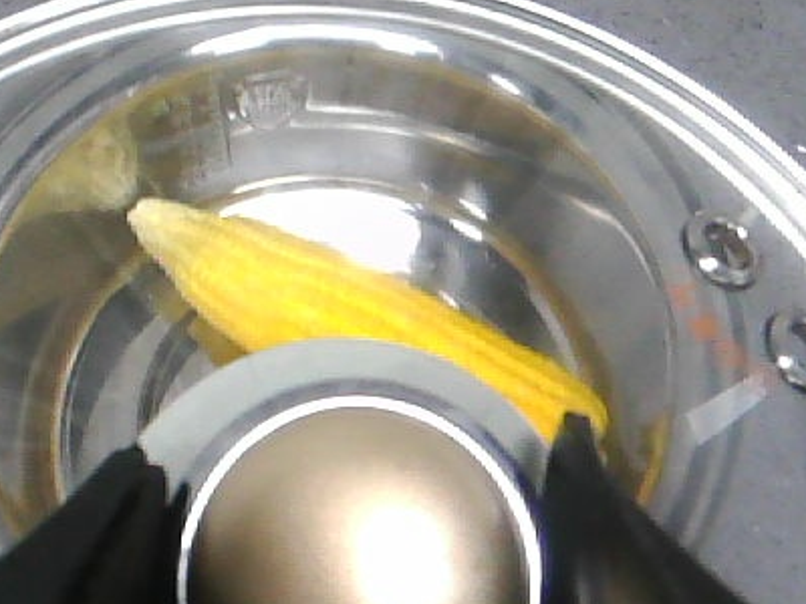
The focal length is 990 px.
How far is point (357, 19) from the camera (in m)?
0.221
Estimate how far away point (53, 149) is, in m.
0.310
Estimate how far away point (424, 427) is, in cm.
11.2
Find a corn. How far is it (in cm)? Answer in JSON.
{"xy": [273, 288], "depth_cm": 33.0}
